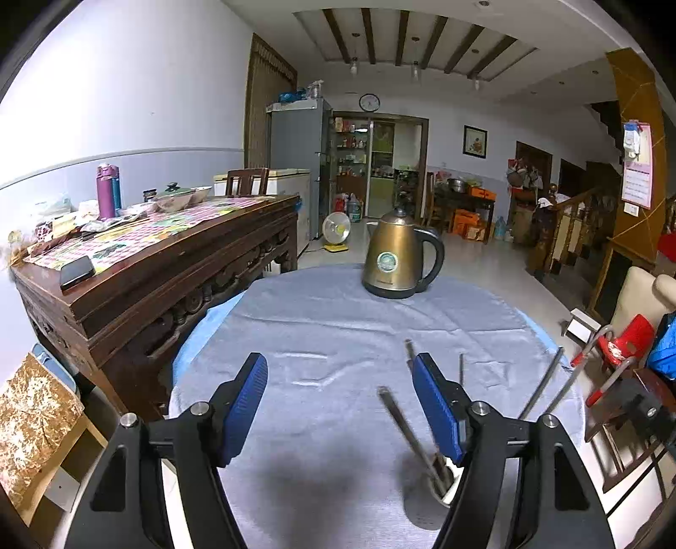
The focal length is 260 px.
In this picture, how far from the camera is pixel (380, 469)? -> 0.27 m
In this picture, how far from the camera is pixel (282, 250)? -> 1.01 m
In this picture, how far from the camera is pixel (138, 391)? -> 0.33 m
